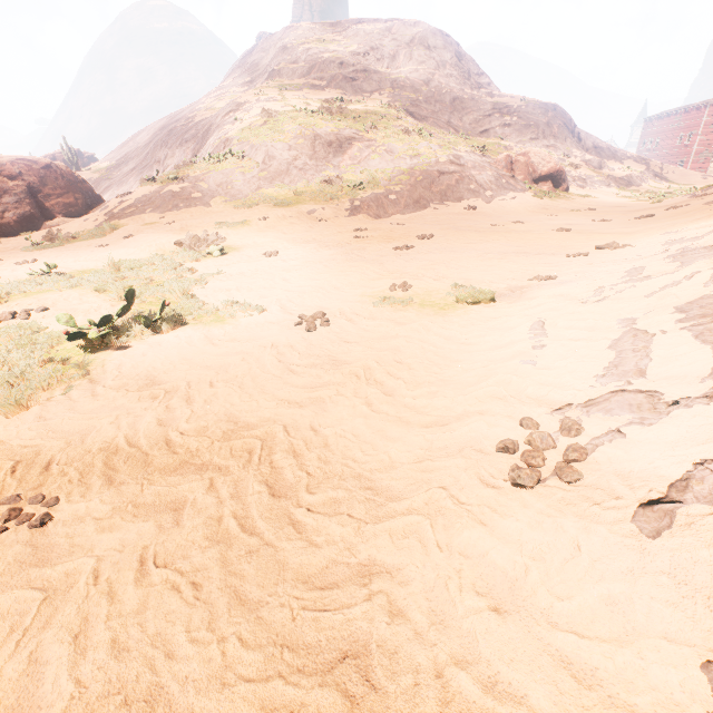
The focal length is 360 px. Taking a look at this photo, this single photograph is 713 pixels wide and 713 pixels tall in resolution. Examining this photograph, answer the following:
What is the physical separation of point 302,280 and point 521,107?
1940 inches

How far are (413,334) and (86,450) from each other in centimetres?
354

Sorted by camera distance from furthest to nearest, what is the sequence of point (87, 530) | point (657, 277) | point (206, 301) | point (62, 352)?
1. point (206, 301)
2. point (62, 352)
3. point (657, 277)
4. point (87, 530)

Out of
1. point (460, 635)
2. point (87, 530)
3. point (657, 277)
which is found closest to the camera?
point (460, 635)

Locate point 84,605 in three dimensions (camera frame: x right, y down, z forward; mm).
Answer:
(-1315, 1202, 1721)

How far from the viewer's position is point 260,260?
31.8 feet

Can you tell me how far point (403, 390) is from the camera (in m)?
3.34

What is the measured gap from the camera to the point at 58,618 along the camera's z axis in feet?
5.46

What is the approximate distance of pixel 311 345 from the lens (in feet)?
14.5

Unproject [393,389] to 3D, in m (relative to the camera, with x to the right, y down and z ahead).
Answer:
(0.36, 0.32, 3.42)

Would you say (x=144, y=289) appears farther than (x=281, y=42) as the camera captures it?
No

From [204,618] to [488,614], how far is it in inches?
50.5

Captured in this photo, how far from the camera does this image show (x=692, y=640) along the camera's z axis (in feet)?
4.05

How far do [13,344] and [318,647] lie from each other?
5314 mm

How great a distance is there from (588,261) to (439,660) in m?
8.26

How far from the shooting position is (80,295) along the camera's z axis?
7.06 meters

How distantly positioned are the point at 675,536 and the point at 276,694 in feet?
5.77

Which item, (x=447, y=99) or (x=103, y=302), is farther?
(x=447, y=99)

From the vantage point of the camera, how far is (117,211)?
52.6 ft

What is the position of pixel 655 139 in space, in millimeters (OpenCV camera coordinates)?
(56270, -40761, 67062)

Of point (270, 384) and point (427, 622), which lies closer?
point (427, 622)

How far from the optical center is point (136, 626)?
164cm

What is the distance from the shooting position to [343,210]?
16.4 meters
